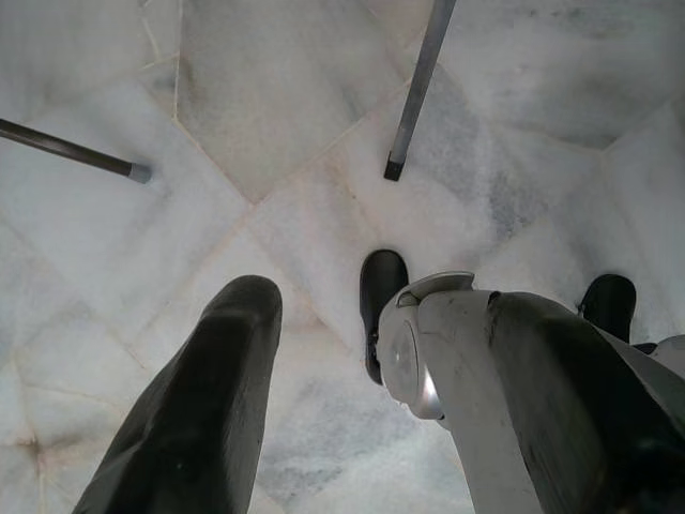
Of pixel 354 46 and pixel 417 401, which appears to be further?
pixel 354 46

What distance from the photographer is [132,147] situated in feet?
2.076

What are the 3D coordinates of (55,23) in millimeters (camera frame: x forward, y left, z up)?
(623, 426, 342)

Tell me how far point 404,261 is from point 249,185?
251mm

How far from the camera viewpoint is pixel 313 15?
24.15 inches

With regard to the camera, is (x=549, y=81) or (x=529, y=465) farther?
(x=549, y=81)

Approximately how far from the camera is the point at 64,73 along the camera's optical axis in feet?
2.059

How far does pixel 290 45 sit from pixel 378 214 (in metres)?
0.272

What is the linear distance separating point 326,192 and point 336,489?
44.6 centimetres

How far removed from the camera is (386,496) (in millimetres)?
656

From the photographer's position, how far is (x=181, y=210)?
638 mm

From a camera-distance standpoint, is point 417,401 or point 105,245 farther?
point 105,245

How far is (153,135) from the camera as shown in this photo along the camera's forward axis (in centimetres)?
63.1

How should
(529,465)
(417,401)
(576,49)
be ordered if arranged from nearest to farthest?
(529,465) → (417,401) → (576,49)

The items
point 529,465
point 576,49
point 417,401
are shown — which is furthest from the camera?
point 576,49

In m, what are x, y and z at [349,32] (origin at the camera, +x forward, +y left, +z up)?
(0.614, 0.000, 0.322)

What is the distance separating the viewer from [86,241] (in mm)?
643

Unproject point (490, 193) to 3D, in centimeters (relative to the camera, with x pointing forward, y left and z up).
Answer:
(63.1, -20.5, 9.6)

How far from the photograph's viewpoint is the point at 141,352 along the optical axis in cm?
65.2

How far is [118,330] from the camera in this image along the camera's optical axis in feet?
2.132

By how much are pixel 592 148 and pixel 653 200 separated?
0.387 feet

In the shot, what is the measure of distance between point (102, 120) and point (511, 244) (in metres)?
0.626

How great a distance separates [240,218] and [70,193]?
0.845 ft
